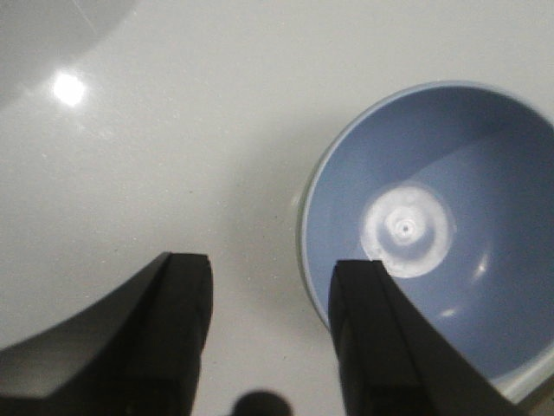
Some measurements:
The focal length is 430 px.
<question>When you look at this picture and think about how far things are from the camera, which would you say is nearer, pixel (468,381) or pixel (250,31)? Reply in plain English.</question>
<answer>Going with pixel (468,381).</answer>
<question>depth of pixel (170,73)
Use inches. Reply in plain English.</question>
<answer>10.1 inches from the camera.</answer>
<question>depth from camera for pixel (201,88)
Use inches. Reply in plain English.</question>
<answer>Approximately 10.1 inches.</answer>
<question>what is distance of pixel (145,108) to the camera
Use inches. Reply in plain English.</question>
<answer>Around 10.0 inches.</answer>
